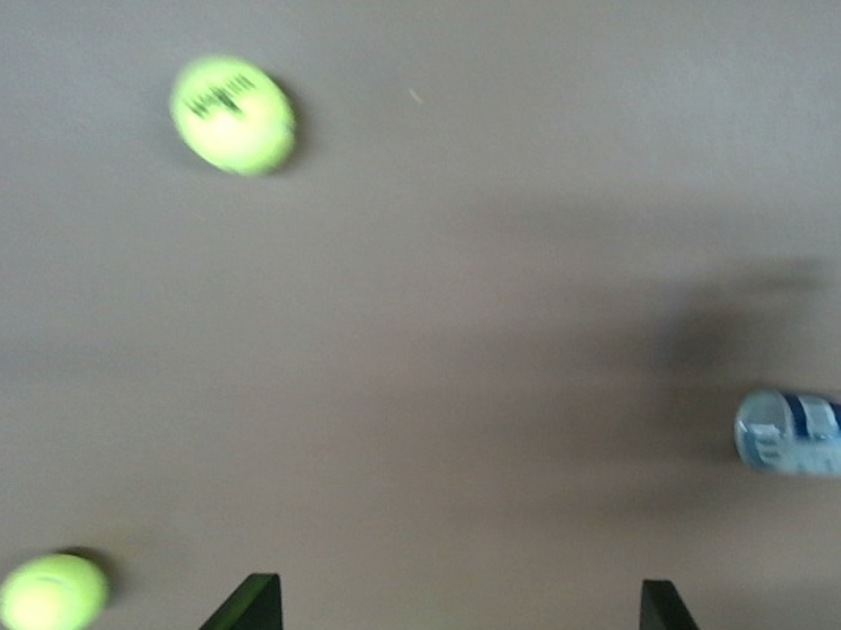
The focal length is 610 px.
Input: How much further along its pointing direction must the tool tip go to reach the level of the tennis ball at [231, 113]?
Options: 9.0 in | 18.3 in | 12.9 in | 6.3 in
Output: 9.0 in
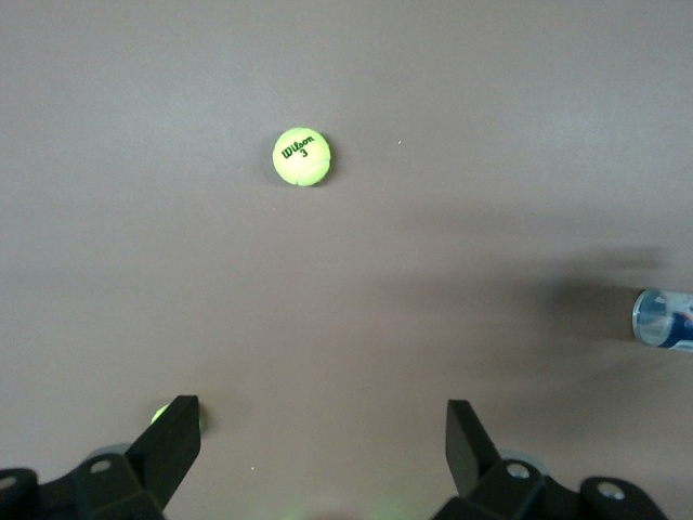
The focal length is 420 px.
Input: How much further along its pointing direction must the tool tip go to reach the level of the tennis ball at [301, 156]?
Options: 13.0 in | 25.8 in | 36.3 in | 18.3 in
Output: 13.0 in
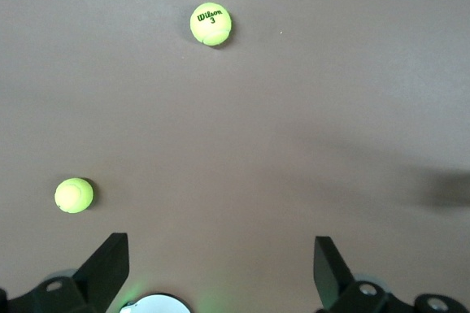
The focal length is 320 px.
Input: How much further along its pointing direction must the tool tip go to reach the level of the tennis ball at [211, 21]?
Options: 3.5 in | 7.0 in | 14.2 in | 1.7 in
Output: 14.2 in
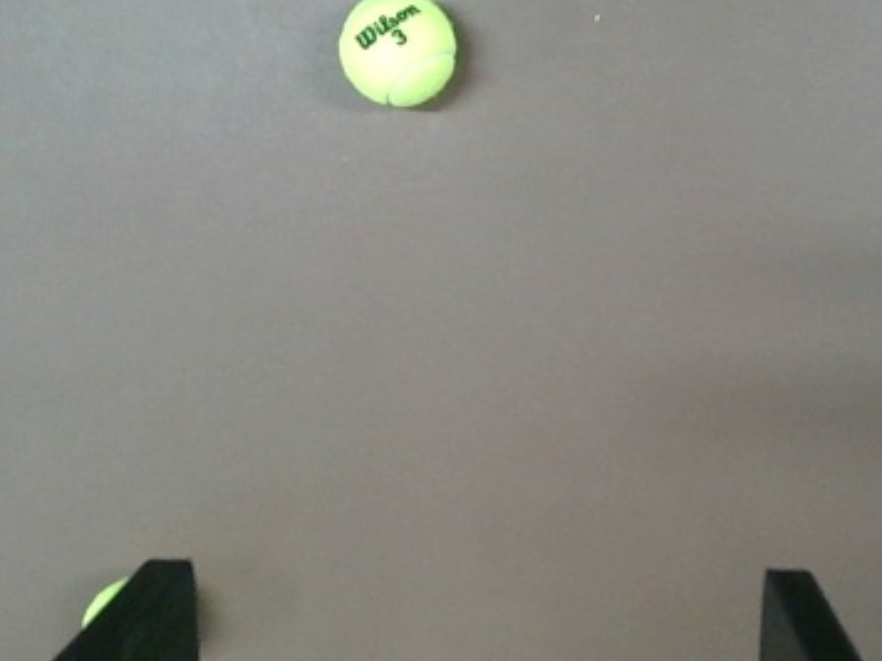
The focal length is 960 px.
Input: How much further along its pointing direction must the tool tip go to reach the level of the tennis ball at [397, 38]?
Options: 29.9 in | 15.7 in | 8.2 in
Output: 15.7 in
